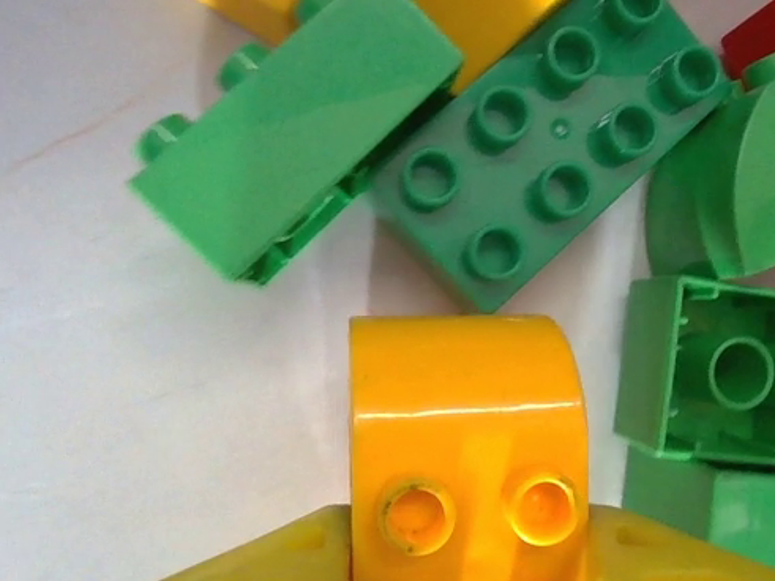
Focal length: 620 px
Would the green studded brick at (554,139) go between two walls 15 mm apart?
Nope.

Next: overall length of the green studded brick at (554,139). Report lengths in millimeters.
63

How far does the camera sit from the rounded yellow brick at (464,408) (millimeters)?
77

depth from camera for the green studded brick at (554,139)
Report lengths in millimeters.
105

